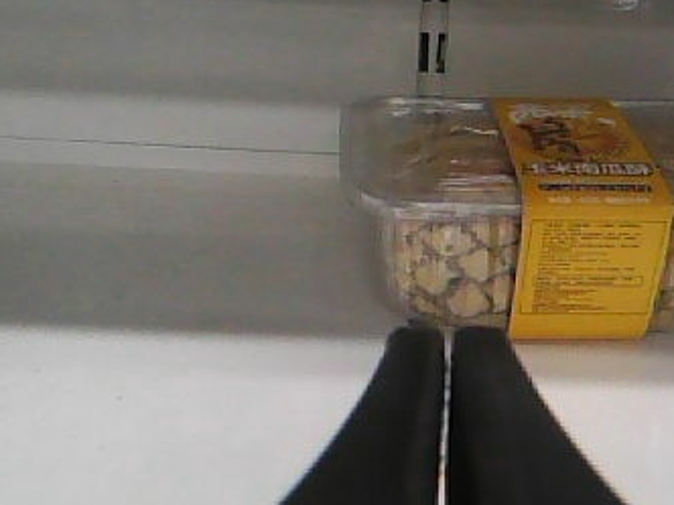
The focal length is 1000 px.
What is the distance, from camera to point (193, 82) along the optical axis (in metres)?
0.692

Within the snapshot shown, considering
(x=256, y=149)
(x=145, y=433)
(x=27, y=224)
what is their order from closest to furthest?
(x=145, y=433)
(x=27, y=224)
(x=256, y=149)

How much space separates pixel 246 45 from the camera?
67.4 centimetres

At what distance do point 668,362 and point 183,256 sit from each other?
0.283 metres

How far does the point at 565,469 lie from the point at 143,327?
473mm

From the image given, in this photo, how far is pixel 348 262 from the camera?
1.971 ft

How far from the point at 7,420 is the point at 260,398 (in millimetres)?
111

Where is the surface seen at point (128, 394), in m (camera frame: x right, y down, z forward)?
(-0.096, 0.065, 0.494)

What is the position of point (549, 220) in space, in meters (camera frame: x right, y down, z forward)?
(0.100, -0.015, 0.469)

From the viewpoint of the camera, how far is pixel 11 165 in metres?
0.728

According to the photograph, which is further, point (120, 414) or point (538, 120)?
point (538, 120)

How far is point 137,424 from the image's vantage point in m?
0.475

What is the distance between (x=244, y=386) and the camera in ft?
1.628

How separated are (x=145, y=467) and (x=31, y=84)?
0.353 meters

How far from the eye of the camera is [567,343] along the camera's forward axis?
519 mm

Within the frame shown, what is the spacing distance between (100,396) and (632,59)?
0.392 m

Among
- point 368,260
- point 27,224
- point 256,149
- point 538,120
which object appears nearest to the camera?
point 538,120

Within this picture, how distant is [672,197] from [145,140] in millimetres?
388

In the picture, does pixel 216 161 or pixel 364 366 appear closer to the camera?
pixel 364 366

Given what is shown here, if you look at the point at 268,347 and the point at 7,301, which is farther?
the point at 7,301

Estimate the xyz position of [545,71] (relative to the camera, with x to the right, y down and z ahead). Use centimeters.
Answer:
(13.9, -12.1, 65.6)

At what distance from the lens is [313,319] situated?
54.6 cm

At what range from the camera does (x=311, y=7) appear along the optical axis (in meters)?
0.655
